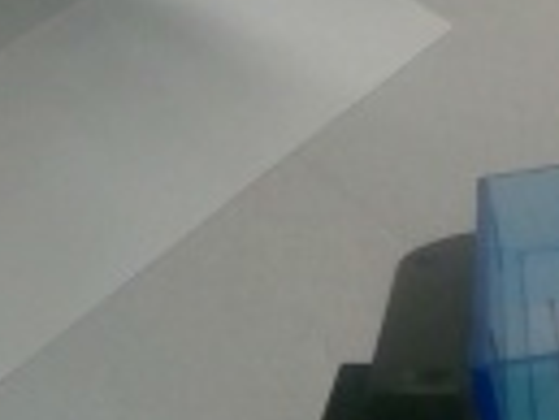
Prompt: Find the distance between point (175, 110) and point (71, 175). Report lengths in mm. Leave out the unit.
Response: 32

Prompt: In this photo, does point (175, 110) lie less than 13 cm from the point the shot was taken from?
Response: Nope.

